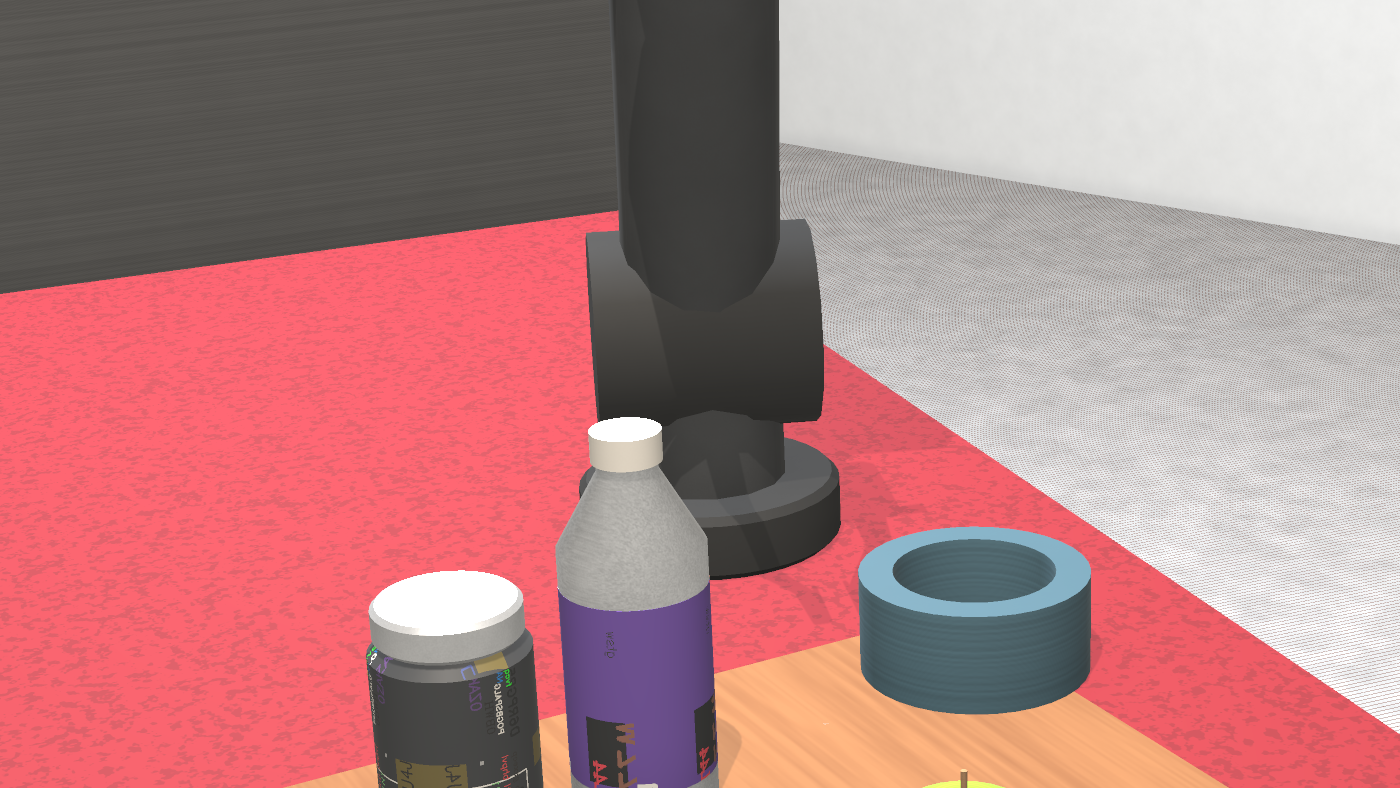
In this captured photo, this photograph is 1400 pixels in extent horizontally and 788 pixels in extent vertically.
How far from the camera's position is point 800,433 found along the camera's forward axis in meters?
1.479

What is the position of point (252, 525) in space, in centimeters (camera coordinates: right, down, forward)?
(-25.1, 7.4, 137.5)

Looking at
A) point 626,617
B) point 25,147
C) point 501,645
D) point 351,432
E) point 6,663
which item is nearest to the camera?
point 501,645

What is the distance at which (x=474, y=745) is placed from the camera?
915 mm

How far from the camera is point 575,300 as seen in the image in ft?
5.805

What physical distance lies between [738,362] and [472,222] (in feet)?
2.490

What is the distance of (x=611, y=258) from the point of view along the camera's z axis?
4.125 ft

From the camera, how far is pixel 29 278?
6.099 feet

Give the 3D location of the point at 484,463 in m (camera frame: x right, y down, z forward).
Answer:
(-0.128, 0.041, 1.454)

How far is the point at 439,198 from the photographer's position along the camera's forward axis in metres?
1.955

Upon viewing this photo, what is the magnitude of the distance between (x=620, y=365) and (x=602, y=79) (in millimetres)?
769

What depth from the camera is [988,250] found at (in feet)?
15.329

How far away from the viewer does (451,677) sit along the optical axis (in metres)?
0.906

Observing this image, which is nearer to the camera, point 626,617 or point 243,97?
point 626,617

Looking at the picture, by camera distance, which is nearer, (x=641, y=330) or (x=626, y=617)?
(x=626, y=617)

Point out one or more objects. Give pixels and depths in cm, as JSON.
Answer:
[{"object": "bottle", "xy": [636, 623], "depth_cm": 99.3}]

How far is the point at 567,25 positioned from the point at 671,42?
2.644ft

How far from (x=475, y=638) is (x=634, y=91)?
0.372m
